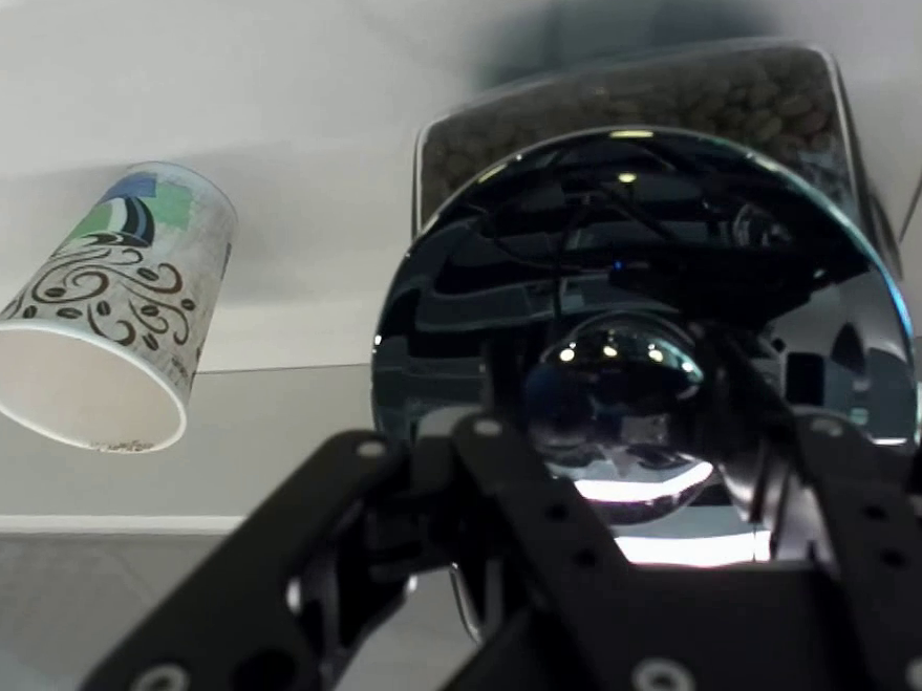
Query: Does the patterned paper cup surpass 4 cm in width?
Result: yes
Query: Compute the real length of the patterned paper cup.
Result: 13.0 cm
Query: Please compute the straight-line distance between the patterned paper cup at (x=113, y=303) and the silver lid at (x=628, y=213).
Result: 21.1 cm
